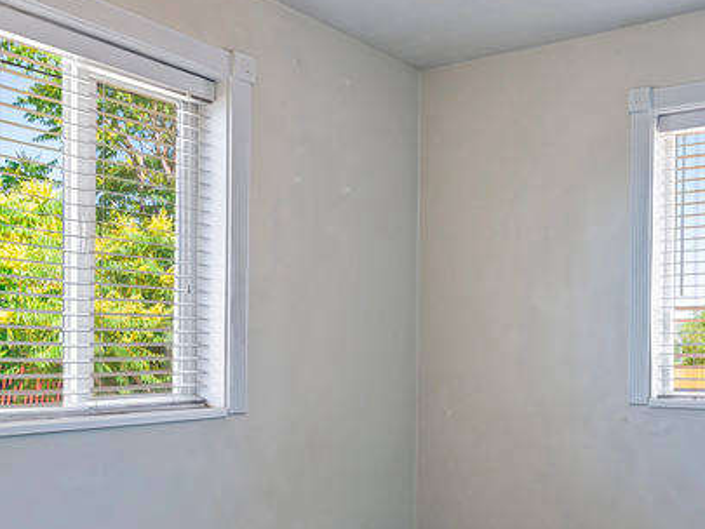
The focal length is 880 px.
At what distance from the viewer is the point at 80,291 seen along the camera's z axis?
2829 mm

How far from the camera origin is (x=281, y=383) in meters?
3.34

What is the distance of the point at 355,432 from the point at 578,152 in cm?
148

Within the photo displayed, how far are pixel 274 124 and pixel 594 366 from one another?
1533mm

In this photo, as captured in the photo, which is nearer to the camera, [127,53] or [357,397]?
[127,53]

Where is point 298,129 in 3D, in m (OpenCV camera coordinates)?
(-0.17, -0.49, 3.48)

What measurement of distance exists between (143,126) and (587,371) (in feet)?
6.06

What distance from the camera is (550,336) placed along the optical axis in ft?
11.7

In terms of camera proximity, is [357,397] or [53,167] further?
[357,397]

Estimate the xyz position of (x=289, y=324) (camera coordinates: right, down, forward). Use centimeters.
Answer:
(-21, 24, 339)

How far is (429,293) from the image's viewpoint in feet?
13.1

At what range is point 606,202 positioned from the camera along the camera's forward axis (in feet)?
11.3

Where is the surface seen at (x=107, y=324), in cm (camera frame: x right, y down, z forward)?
(-73, 20, 290)

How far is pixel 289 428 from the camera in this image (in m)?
3.35

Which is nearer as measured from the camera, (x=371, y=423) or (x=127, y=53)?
(x=127, y=53)

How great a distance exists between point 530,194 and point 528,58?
0.58 meters

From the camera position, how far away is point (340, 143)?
3.66 m

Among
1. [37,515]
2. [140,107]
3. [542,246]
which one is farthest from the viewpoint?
[542,246]

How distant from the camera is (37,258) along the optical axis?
2.72 m

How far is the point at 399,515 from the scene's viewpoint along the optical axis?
384cm

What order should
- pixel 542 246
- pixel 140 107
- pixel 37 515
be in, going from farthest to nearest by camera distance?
pixel 542 246 > pixel 140 107 > pixel 37 515

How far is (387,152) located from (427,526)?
1.67m

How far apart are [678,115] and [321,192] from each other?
4.66ft
